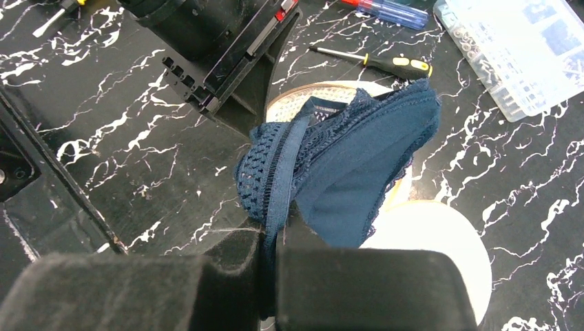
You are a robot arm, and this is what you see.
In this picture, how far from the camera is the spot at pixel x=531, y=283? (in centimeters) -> Its depth is about 33.9 cm.
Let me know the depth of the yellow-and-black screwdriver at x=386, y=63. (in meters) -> 0.377 m or so.
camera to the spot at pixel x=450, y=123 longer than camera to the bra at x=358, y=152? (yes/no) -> yes
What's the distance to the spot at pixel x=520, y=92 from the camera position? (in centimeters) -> I'd estimate 35.7 cm.
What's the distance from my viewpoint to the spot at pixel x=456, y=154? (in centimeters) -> The spot at pixel x=456, y=154 sits about 37.0 cm away.
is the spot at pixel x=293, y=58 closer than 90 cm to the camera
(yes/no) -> yes
